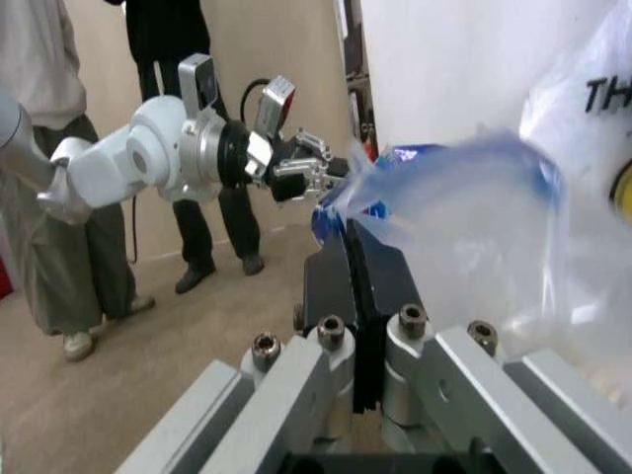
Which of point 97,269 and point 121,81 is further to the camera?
point 121,81

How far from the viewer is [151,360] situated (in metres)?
1.207

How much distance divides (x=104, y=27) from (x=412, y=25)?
6.679ft

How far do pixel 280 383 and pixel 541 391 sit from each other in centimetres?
5.7

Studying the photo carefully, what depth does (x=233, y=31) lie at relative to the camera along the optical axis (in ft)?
6.269

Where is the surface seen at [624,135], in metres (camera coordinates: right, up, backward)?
(0.317, 0.079, -0.318)

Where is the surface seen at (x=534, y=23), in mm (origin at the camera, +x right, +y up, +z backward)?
(308, 224, -434)

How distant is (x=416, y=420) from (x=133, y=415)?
110.5cm

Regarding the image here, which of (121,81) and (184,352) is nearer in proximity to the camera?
(184,352)

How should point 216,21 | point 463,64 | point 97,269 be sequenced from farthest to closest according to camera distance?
point 216,21 > point 97,269 > point 463,64

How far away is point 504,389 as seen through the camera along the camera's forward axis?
6.4 centimetres

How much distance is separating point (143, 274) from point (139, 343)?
2.973ft

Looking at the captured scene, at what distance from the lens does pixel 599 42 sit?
324 millimetres

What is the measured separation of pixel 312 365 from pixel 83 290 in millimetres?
1646

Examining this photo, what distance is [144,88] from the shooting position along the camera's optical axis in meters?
1.492

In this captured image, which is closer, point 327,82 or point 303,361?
point 303,361

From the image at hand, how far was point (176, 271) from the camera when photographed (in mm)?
2040

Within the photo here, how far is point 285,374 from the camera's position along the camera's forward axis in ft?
0.232

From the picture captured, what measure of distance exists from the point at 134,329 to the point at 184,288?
0.297m

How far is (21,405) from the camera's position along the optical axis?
1.155 m

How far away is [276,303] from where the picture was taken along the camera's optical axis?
136.5 cm

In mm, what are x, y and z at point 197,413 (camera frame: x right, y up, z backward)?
(-24, -27, -67)

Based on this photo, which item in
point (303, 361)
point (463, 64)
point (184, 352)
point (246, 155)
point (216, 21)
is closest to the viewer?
point (303, 361)
